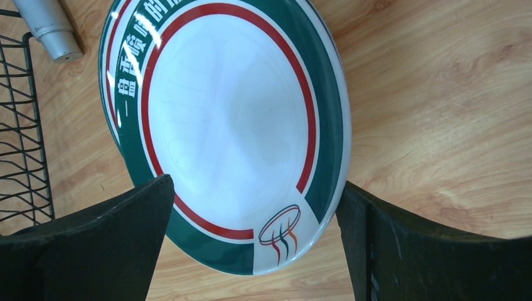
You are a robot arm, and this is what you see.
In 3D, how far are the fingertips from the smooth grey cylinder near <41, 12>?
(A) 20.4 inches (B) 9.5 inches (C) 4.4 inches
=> (B)
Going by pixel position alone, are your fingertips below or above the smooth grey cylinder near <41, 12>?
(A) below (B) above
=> (A)
